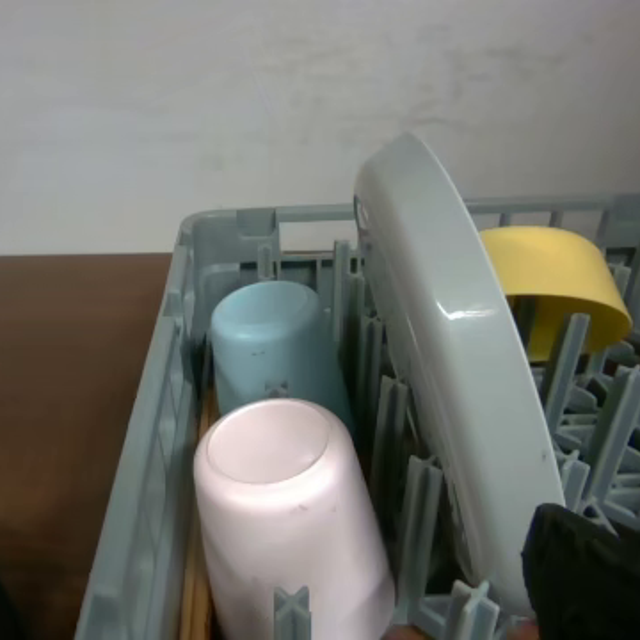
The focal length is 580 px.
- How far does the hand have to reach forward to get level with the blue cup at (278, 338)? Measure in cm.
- Approx. 17.5 centimeters.
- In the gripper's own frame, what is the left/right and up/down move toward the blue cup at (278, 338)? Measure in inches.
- 0.6 inches to the right and 2.1 inches down.
